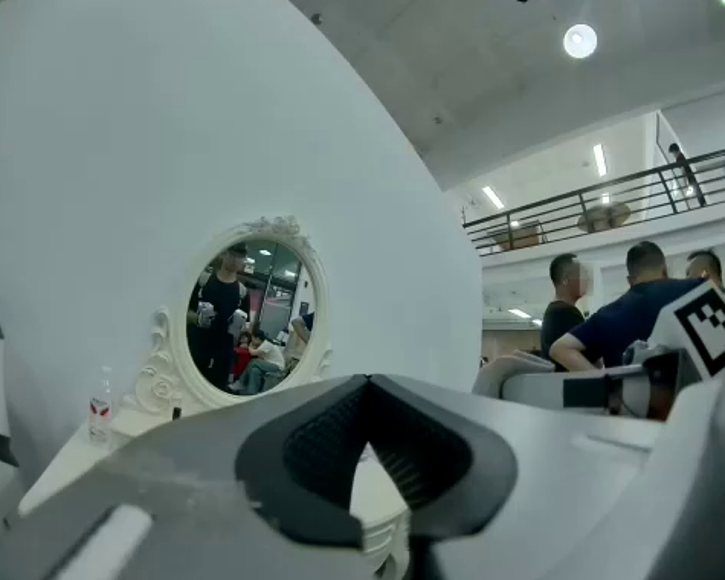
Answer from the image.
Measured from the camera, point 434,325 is 137.7 centimetres away.
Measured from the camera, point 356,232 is 104.3 centimetres away.
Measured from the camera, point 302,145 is 89.0 centimetres away.
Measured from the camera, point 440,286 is 146.9 centimetres away.
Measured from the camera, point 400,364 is 115.3 centimetres away.
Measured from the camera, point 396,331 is 115.1 centimetres away.
